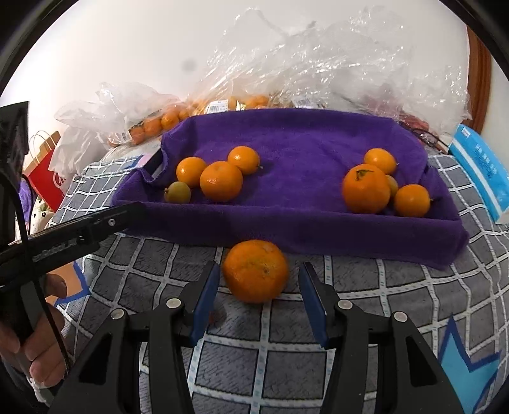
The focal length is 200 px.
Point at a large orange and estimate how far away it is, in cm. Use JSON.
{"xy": [255, 267], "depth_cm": 11.1}
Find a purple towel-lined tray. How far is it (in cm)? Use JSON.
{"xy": [329, 141], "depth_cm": 23.8}
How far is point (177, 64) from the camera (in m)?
0.324
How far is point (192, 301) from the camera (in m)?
0.078
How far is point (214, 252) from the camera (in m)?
0.154
